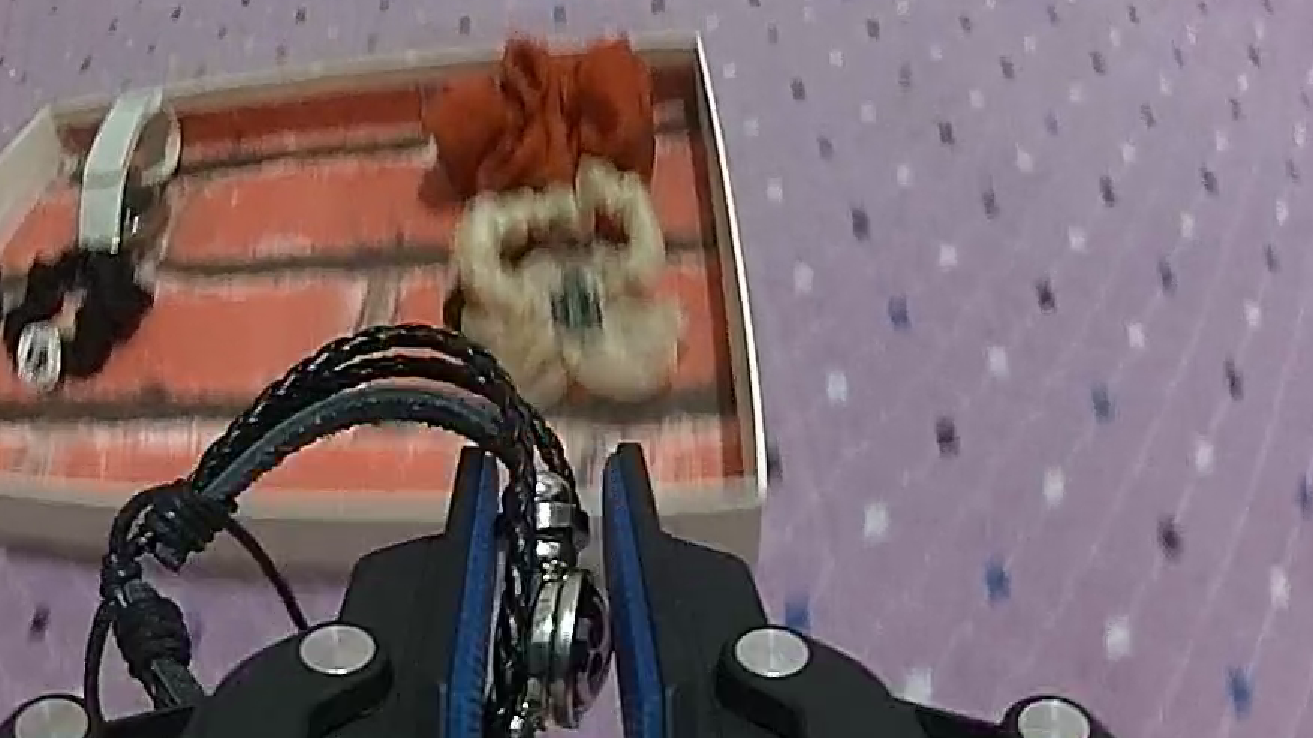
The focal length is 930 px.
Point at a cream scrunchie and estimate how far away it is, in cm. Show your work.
Position in the image: (568, 304)
Opposite edges: (463, 316), (662, 270)
Span in the image = sqrt((662 - 463)**2 + (316 - 270)**2) = 204 px
Actual span ~ 6.4 cm
Distance = focal length * actual span / span in the image = 930 * 6.4 / 204 = 29.2 cm
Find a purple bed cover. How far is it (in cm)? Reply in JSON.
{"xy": [1241, 331], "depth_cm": 24.5}
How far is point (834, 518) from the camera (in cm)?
23.1
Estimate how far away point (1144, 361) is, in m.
0.247
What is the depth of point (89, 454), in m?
0.283
